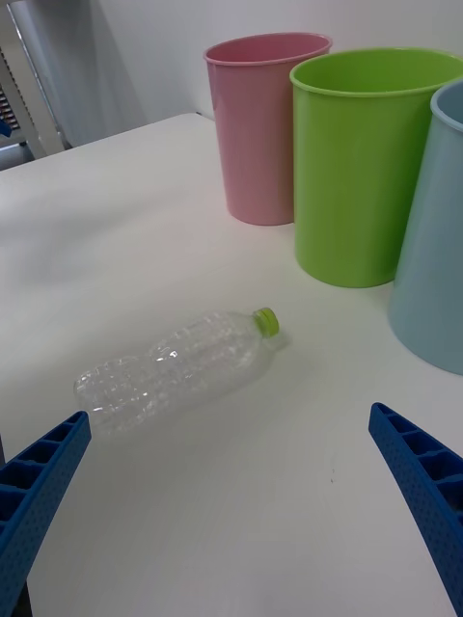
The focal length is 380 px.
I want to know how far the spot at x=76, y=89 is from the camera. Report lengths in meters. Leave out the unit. 1.923
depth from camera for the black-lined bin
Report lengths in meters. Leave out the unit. no black-lined bin in this image
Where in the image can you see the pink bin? x=261, y=124
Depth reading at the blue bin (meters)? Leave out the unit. 0.312
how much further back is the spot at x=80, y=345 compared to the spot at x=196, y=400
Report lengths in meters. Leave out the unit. 0.069
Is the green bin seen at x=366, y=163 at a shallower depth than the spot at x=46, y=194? yes
